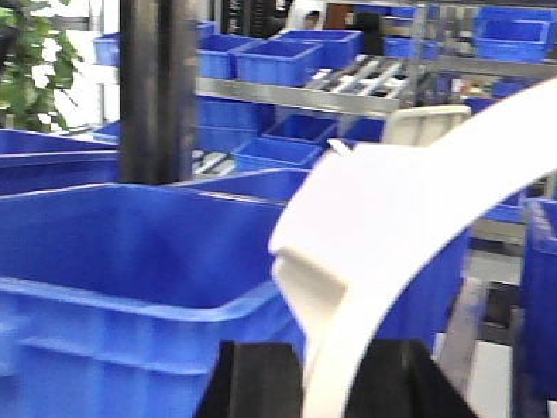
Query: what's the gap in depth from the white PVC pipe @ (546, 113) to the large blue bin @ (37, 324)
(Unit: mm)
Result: 255
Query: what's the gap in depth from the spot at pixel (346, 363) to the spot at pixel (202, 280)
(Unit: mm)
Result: 683
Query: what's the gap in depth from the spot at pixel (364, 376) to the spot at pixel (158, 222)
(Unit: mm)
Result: 690
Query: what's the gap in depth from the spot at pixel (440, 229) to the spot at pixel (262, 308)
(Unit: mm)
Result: 270
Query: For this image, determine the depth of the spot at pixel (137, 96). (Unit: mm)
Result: 918
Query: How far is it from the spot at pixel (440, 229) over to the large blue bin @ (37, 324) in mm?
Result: 294
